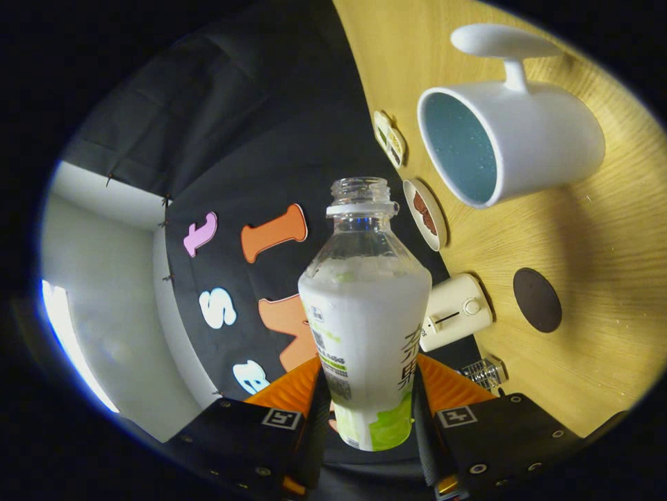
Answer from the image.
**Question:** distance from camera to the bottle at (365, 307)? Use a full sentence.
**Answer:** The camera is separated from the bottle at (365, 307) by 78 millimeters.

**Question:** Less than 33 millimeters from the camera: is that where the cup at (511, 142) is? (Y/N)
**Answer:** N

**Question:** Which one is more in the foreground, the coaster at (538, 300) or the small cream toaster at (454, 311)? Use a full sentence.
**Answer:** Of the coaster at (538, 300) and the small cream toaster at (454, 311), the lower depth value goes to the coaster.

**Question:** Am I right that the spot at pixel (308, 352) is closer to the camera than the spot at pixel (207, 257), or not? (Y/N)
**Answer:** Y

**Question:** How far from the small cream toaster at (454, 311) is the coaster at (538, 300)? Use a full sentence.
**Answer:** Measured point to point, the coaster at (538, 300) and the small cream toaster at (454, 311) are 167 millimeters apart.

